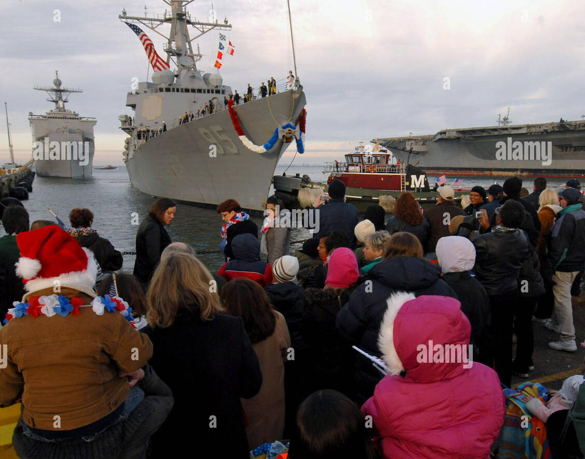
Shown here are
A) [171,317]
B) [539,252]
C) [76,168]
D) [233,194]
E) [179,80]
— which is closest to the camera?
[171,317]

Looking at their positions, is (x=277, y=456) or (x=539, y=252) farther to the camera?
(x=539, y=252)

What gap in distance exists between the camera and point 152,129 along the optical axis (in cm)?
2790

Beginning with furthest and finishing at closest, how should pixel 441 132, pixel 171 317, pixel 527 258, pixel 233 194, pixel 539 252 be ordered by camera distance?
pixel 441 132 > pixel 233 194 > pixel 539 252 > pixel 527 258 > pixel 171 317

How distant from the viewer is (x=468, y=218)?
489 centimetres

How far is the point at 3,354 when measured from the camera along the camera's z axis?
1.50 metres

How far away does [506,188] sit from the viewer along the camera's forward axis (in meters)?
4.81

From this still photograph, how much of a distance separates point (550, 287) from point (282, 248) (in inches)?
130

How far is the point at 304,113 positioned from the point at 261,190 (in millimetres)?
4711

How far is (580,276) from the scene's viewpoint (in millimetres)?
5378

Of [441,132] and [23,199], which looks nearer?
[23,199]

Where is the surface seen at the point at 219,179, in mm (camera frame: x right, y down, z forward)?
(-4242, -2871, 22873)

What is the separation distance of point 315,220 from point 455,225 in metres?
1.78

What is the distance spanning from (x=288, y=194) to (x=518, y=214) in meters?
26.6

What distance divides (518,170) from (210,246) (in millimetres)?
50487

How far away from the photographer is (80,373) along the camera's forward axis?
152cm

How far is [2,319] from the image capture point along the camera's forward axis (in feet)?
13.7

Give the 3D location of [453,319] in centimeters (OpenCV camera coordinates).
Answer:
(66, 37, 159)

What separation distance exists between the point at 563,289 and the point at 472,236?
3.81ft

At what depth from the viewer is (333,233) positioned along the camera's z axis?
391 centimetres

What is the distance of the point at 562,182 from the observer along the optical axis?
44.4 m

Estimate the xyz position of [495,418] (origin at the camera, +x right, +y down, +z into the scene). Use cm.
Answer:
(86, 80, 163)

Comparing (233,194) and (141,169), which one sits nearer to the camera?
(233,194)
